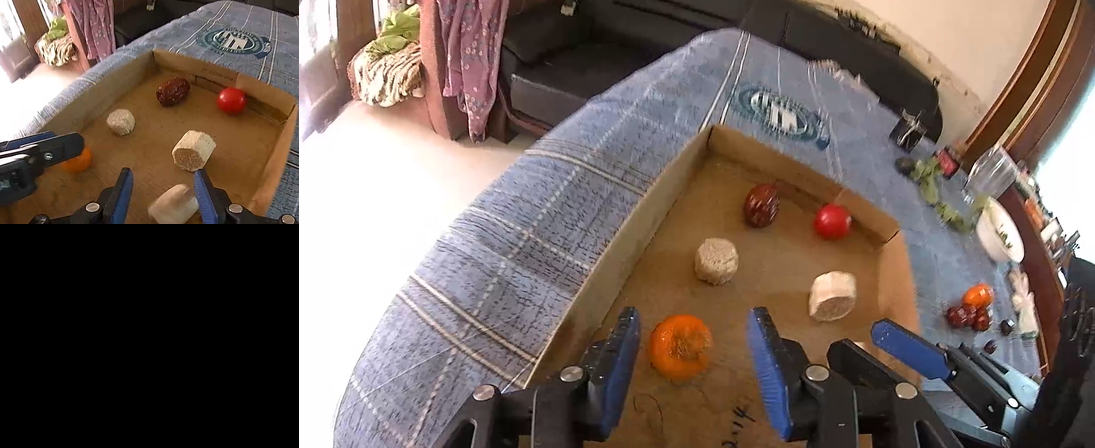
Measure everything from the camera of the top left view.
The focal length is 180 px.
What distance separates the tomato at (231, 100) from the camera?
A. 182 mm
B. 42 mm
C. 87 mm
-> A.
How wide must the gripper open to fit around the date at (173, 91)?
-> 29 mm
How long would a straight line from the tomato at (231, 100) to the date at (173, 91) be?
A. 66 mm
B. 125 mm
-> A.
How long is the date at (173, 91) in reality?
A. 44 mm
B. 23 mm
C. 12 mm
-> A.
